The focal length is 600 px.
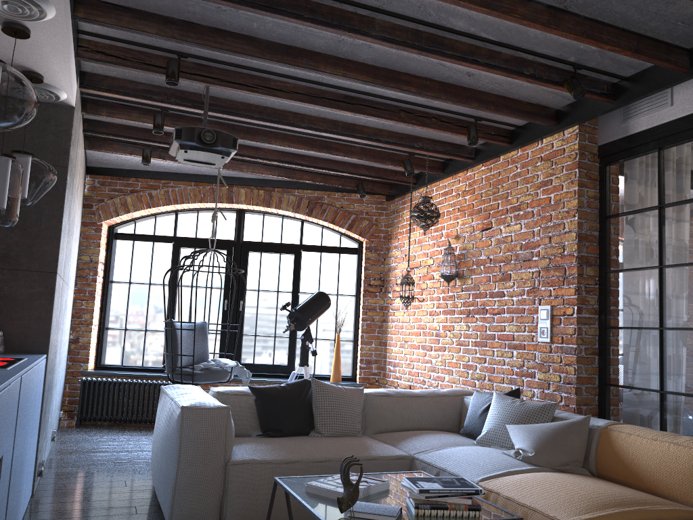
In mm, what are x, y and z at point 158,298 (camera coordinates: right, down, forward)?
(-13354, 2442, 42674)

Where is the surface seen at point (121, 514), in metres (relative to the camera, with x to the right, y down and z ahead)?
(-1.25, 1.39, 3.33)

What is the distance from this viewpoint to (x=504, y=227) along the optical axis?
15.8 ft

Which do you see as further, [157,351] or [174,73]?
[157,351]

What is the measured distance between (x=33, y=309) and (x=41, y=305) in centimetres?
5

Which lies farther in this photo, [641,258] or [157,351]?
[157,351]

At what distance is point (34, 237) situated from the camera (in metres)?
3.69

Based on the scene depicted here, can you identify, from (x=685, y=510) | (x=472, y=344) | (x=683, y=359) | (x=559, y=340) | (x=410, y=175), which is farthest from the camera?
(x=410, y=175)

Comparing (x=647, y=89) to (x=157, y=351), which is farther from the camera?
(x=157, y=351)

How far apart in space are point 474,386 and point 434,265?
51.1 inches

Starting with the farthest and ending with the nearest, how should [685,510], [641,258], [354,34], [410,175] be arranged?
[410,175], [641,258], [354,34], [685,510]

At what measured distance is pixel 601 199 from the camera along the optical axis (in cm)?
414

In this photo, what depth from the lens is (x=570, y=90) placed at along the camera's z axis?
353 centimetres

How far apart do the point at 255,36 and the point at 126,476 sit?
3.04 metres

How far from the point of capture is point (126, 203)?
6556mm

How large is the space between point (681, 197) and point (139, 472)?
4012 millimetres

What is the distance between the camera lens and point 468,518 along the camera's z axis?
87.6 inches

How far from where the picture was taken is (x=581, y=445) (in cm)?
327

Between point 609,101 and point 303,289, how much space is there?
4108cm

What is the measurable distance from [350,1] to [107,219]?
4.46 meters

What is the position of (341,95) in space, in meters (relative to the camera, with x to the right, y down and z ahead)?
(-0.04, -1.18, 4.20)

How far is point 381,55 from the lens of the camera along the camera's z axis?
3.61 m

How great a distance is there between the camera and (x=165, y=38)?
327cm
